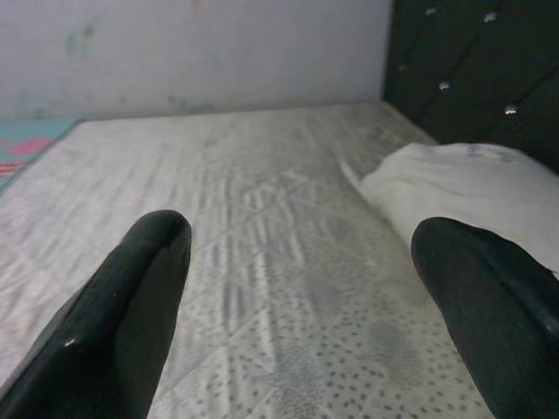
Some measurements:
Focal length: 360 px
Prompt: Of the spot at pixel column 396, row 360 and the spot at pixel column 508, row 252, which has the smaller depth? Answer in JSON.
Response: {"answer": "spot at pixel column 508, row 252"}

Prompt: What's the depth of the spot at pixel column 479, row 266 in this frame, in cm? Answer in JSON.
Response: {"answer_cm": 7.5}

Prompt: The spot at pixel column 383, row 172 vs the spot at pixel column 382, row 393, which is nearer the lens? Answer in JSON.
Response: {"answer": "spot at pixel column 382, row 393"}

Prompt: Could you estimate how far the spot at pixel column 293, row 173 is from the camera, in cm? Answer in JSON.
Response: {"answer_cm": 92.1}

